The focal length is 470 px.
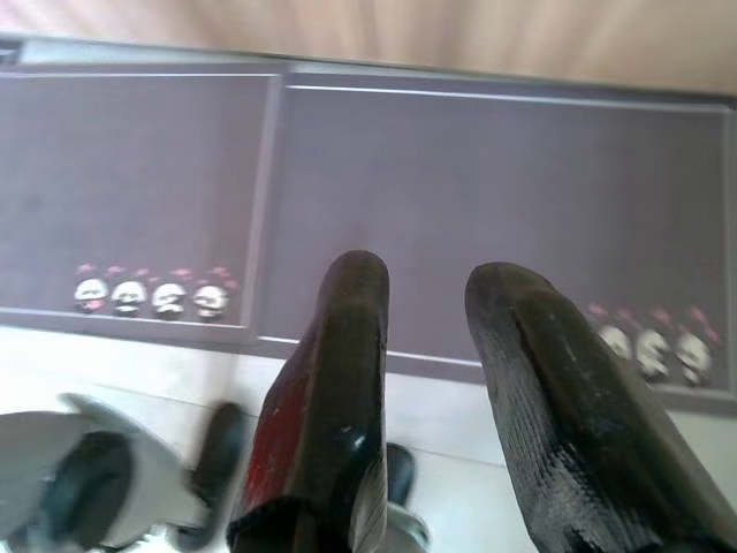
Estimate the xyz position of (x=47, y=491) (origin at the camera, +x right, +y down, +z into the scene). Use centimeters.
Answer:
(-19.5, 13.4, 28.3)

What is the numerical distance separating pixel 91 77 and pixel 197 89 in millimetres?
204

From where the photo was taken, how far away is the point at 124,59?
0.80 m

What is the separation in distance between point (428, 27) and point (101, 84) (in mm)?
565

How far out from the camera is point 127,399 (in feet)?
2.27

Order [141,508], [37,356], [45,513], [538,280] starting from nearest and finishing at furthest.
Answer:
1. [538,280]
2. [45,513]
3. [141,508]
4. [37,356]

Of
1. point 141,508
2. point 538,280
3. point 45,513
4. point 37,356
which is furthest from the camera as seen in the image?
point 37,356

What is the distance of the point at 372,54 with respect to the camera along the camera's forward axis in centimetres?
74.7

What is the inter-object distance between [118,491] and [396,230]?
0.47 meters

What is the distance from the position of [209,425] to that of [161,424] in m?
0.10

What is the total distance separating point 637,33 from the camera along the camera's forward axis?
0.61 m

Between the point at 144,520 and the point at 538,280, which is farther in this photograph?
the point at 144,520

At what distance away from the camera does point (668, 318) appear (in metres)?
0.63

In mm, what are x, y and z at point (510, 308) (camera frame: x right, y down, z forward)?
(23, 6, 77)

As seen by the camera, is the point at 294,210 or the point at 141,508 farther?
the point at 294,210

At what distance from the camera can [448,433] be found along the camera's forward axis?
2.058 ft

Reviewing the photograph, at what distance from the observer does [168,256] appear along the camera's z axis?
720mm

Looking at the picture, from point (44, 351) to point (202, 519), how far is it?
0.39m

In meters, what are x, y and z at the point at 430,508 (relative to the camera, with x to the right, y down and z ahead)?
(0.081, 0.314, 0.615)

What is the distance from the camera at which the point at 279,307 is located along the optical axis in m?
0.69

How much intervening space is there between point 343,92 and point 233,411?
1.663 feet

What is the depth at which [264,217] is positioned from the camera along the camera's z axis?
0.71 meters
